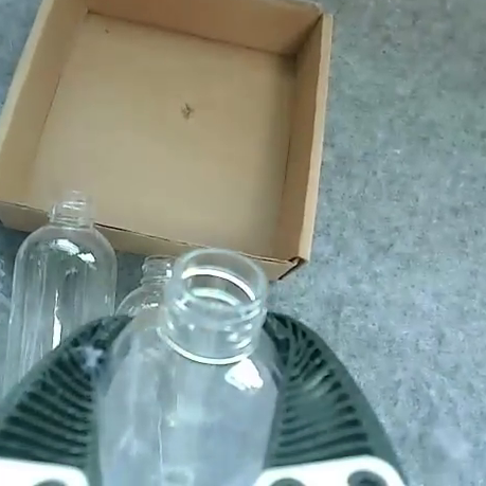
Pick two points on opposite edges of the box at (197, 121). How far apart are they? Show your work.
Real size ≈ 15.4 cm
Opposite edges: (11, 86), (322, 146)
Size in the image = √((322 - 11)² + (146 - 86)²) = 317 px
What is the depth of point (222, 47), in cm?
30.3
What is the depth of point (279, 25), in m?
0.285
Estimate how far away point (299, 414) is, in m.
0.089
